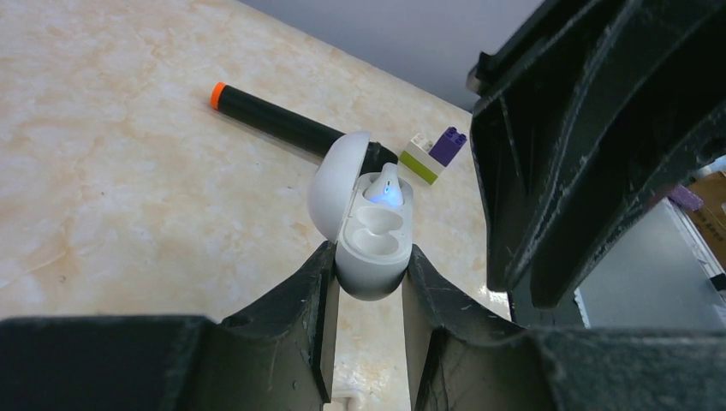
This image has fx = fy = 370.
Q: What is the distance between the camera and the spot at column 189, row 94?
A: 46.0 centimeters
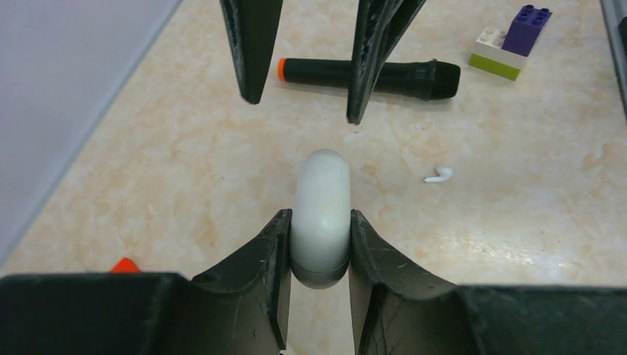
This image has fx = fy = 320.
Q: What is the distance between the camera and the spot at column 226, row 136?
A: 44.4 centimeters
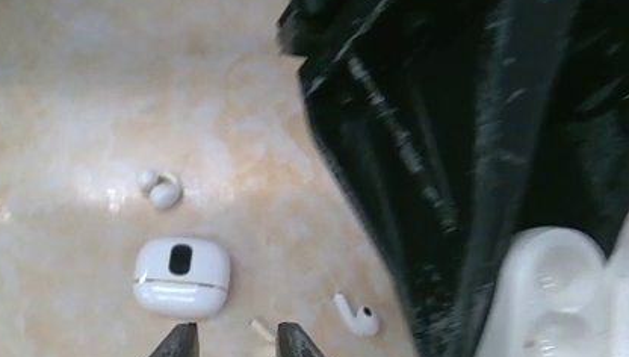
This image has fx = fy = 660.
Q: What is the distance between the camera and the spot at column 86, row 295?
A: 36.9 centimeters
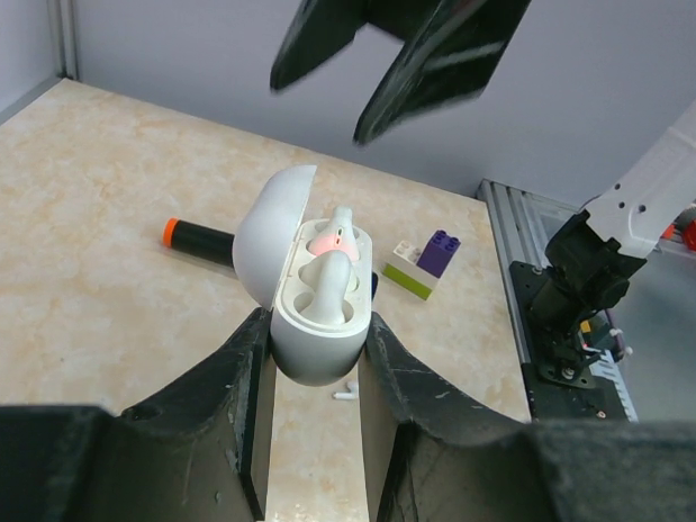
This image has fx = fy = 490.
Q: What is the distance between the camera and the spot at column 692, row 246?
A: 88.3 centimeters
